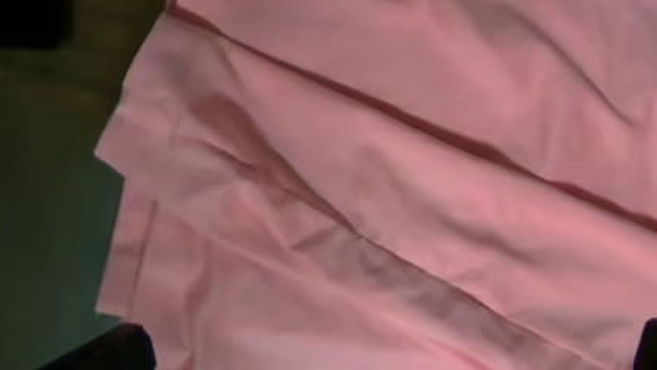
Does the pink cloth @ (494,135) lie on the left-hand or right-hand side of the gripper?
right

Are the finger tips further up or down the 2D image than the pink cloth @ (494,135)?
down

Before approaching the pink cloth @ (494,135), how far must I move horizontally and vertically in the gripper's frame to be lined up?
2.1 inches to the right, then 0.9 inches down

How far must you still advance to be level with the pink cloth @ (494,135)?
6.3 inches

